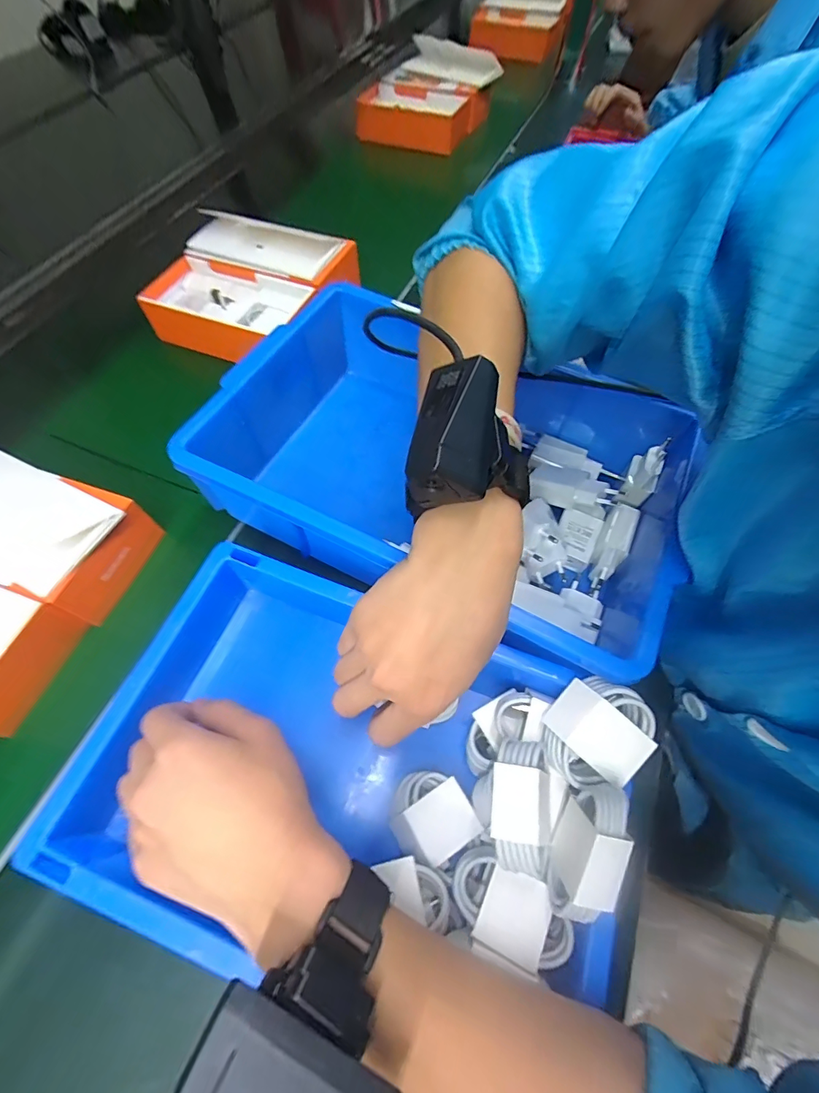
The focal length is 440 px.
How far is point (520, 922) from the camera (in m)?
0.235
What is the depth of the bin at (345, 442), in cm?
37.9
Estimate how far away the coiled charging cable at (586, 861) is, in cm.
23.3
